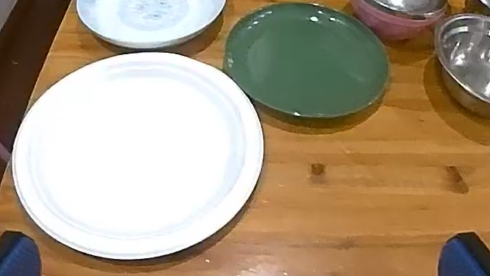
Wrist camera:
### what move in the camera's directions, left/right, up/down and forward/back, gets the green plate @ (306, 60) to where the large white plate @ (137, 154) is? [cm]
16.8 to the left, then 9.4 down, then 8.2 back

### With fingers that open to 10 cm, is the large white plate @ (137, 154) narrow enough for the gripper to close around it? True or false?
False.

### The blue-patterned plate @ (152, 1) is fixed in place; which horizontal direction should the green plate @ (306, 60) be shifted to reach it?
left

### Looking at the picture, is the blue-patterned plate @ (152, 1) down or up from the green plate @ (306, 60)? Just say which.
up

